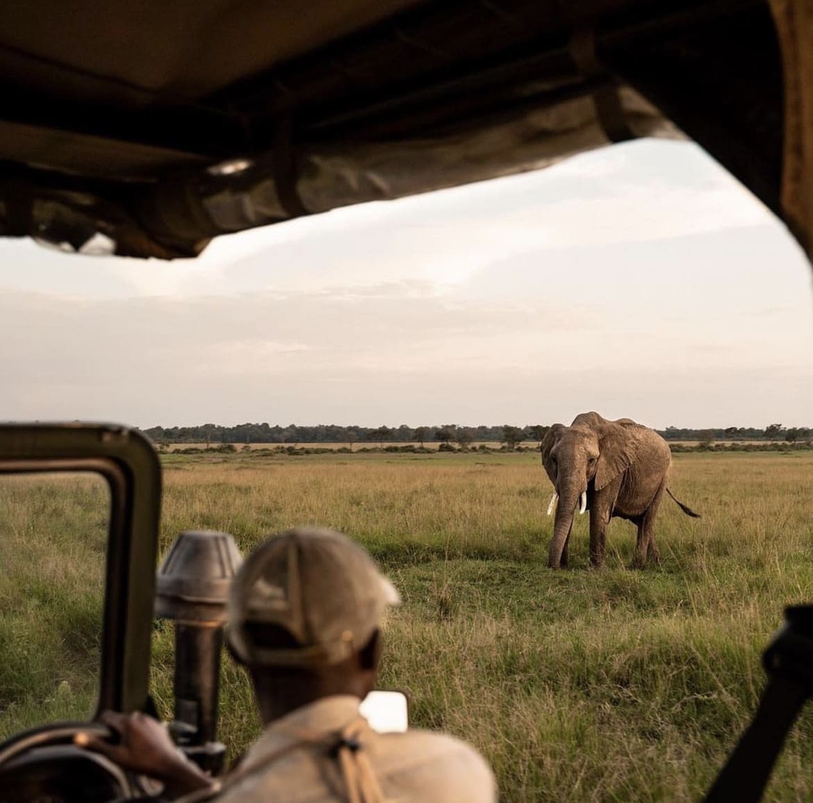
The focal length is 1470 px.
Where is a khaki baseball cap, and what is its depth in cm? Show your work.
Pixel: (308, 597)
Opposite edges: (227, 613), (391, 583)
Apparent span = √((391 − 227)² + (613 − 583)²) = 167 px
Physical span ≈ 22.6 cm
Depth = focal length × physical span ÷ apparent span = 1470 × 22.6 ÷ 167 = 198.9 cm
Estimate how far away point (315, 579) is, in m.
1.979
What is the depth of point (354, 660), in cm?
199.2
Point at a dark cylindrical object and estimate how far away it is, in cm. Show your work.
Pixel: (196, 636)
Opposite edges: (196, 531), (204, 768)
Apparent span = √((204 − 196)² + (768 − 531)²) = 237 px
Physical span ≈ 36.4 cm
Depth = focal length × physical span ÷ apparent span = 1470 × 36.4 ÷ 237 = 225.8 cm
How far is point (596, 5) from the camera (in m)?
2.114
